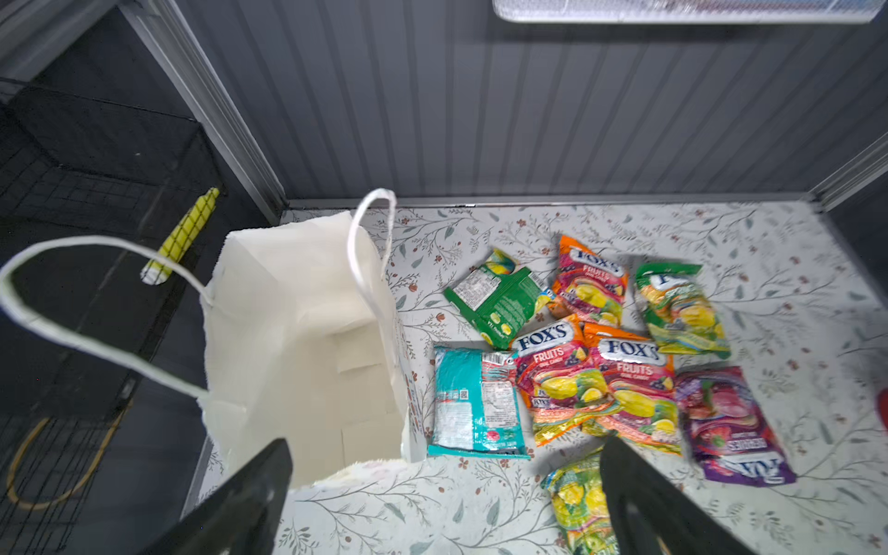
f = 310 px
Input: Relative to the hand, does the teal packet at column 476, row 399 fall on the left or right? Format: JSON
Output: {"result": "right"}
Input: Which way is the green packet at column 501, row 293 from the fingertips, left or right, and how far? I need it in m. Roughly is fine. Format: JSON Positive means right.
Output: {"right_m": 0.10}
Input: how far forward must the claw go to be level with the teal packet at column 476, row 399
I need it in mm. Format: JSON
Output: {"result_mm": 256}
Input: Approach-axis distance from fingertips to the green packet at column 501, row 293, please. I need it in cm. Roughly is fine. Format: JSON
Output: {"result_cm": 39}
